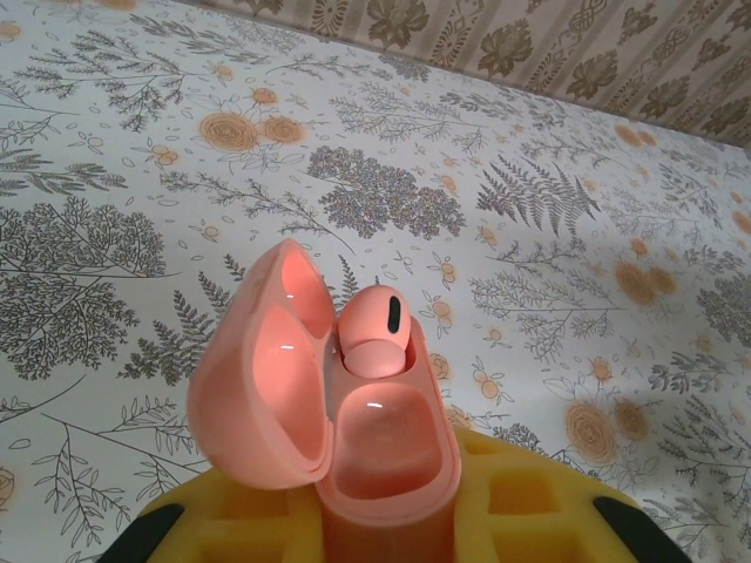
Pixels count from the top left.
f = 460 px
(1) Counting pixel columns from the left edge, does the lid come after the middle column?
Solution: no
(2) If tape were laid horizontally from the left edge of the picture, which would it reach only using more tape, the lid or the earbud near (x=377, y=319)?
Solution: the earbud
(3) Suppose the earbud near (x=377, y=319) and the lid were aligned directly in front of the lens, one behind the other. Which would hide the other, the lid or the earbud near (x=377, y=319)?
Solution: the lid
